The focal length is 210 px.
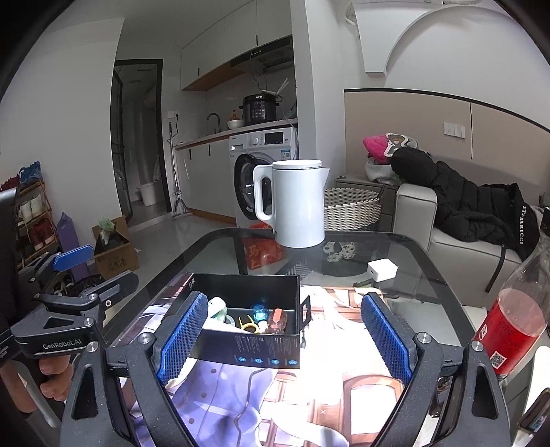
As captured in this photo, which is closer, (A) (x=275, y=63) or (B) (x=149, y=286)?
(B) (x=149, y=286)

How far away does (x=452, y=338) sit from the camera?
23.1 centimetres

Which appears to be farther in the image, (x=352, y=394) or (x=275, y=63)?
(x=275, y=63)

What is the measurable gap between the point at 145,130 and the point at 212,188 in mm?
2196

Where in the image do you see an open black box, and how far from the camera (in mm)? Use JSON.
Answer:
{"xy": [248, 347], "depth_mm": 225}

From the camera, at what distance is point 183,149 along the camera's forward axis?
2.102m

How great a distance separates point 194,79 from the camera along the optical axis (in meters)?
1.763

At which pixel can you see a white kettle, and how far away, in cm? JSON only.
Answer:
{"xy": [296, 203], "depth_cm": 52.1}

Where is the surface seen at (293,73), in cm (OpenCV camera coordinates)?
(8.2, -152.5, 151.6)

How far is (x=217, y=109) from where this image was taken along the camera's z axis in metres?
2.197

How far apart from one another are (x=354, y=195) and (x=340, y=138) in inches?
20.37

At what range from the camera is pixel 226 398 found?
192mm

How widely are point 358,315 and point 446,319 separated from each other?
0.170 m

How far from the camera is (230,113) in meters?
2.102

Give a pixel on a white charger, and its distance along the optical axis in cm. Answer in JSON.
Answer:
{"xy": [382, 270], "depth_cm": 39.7}

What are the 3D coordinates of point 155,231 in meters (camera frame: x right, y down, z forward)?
(-1.377, -0.069, 1.945)

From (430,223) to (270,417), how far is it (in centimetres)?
87.8

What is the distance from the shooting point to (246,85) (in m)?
1.844

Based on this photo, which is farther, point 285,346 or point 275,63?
point 275,63

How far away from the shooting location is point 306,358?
0.249 meters

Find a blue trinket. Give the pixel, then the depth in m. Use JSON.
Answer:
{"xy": [258, 311], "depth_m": 0.322}

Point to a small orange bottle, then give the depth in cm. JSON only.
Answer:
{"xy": [277, 320], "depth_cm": 28.9}

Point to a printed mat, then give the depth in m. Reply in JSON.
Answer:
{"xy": [344, 385], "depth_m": 0.204}
